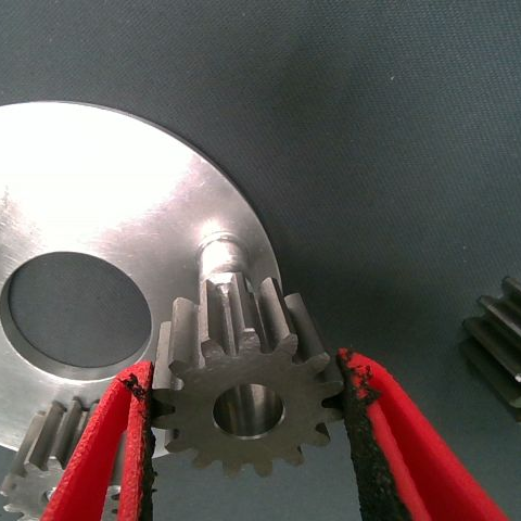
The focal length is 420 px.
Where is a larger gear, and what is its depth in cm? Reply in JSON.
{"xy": [248, 375], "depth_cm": 8.1}
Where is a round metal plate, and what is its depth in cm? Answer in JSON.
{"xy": [54, 176], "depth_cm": 11.7}
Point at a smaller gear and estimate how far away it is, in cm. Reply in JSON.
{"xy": [508, 347], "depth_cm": 13.3}
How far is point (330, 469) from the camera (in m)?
0.180
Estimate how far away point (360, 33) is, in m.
0.110
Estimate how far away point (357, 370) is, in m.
0.081
